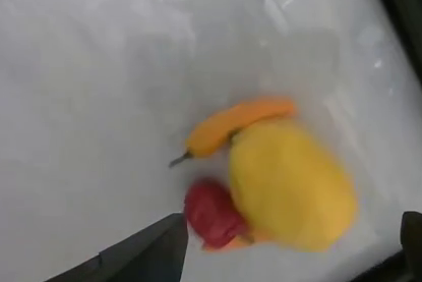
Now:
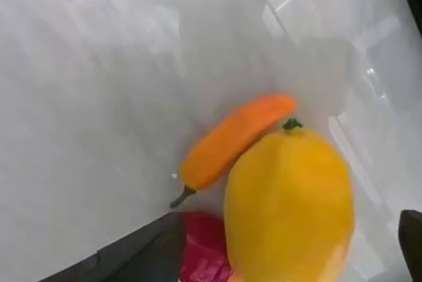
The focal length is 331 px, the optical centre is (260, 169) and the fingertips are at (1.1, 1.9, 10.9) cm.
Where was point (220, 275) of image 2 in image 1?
[228, 232]
